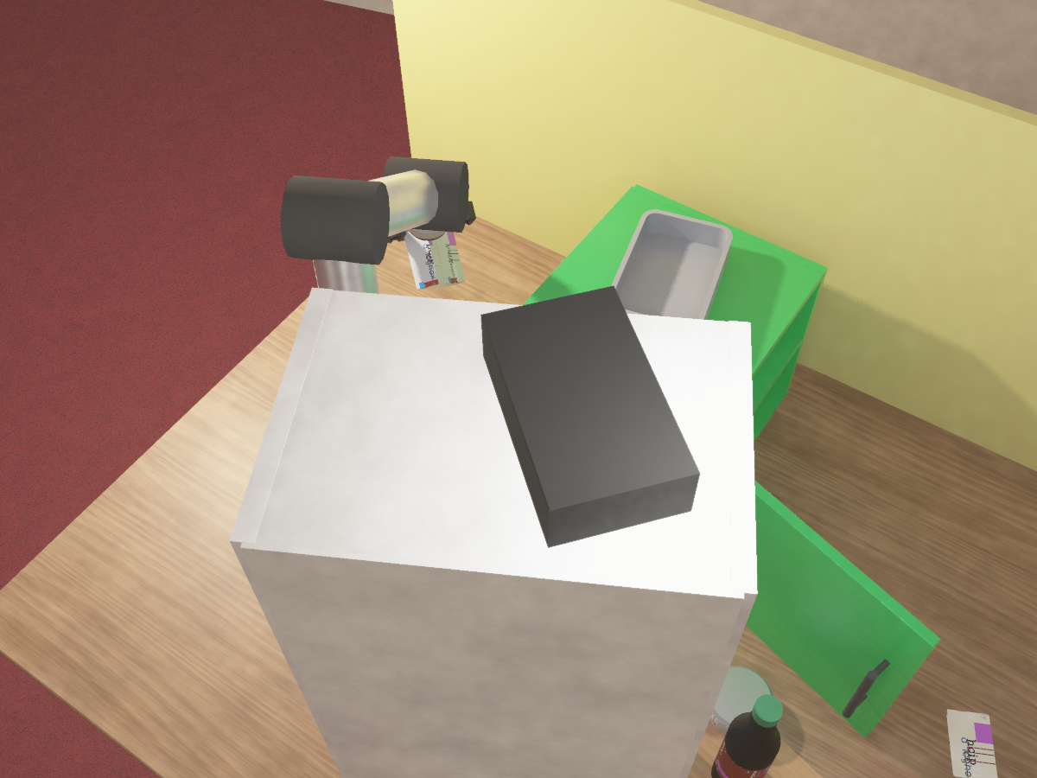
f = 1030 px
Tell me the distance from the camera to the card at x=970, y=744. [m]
1.31 m
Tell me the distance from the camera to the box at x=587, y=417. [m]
0.63 m
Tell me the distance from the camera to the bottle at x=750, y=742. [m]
1.15 m
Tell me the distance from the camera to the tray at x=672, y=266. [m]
1.43 m
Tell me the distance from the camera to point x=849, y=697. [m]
1.29 m
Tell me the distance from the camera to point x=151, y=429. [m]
2.51 m
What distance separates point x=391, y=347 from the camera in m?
0.72 m
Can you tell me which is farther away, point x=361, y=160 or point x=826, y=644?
point x=361, y=160
